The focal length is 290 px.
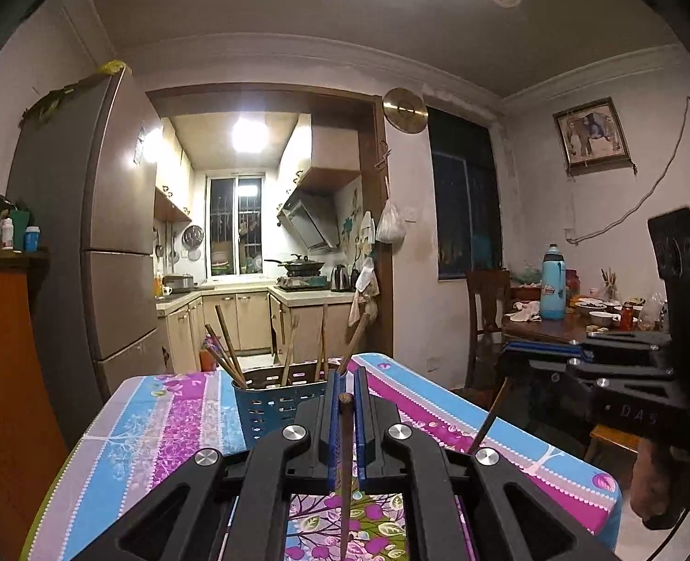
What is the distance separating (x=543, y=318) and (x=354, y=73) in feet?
6.131

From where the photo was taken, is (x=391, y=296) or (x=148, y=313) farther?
(x=391, y=296)

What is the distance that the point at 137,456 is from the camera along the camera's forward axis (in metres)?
0.300

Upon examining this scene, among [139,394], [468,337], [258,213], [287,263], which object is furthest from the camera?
[258,213]

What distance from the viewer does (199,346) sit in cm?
247.3

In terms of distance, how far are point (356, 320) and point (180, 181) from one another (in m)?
2.257

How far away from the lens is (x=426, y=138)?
5.828 ft

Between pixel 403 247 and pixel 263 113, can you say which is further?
pixel 263 113

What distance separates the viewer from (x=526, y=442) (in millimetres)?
340

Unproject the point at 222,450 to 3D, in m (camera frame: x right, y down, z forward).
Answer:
(-0.195, 0.264, 0.364)

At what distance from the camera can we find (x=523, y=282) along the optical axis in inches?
74.59

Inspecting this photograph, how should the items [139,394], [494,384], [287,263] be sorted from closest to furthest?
[139,394], [494,384], [287,263]

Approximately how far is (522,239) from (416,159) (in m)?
1.239

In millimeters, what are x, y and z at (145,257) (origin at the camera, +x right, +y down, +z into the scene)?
(-886, -119, 1050)

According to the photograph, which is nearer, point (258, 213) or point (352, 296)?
point (352, 296)

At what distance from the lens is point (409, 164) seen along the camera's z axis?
5.668 feet

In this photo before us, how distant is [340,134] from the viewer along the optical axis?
6.086 ft

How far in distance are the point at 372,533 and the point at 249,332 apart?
3.109m

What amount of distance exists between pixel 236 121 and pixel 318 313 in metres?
1.876

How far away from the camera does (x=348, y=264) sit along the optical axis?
2.285 meters

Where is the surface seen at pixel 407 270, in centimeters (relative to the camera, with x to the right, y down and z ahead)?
(38.7, -6.4, 173.7)

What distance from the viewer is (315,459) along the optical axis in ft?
0.230

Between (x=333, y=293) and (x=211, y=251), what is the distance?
2.209m
